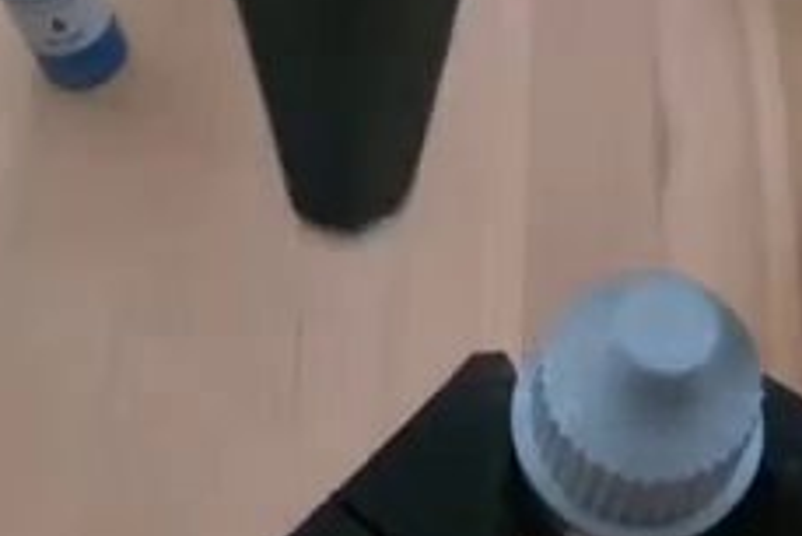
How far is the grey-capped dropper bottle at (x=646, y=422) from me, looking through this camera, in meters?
Maybe 0.072 m.
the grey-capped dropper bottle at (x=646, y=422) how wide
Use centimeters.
The grey-capped dropper bottle at (x=646, y=422): about 1.9 cm.
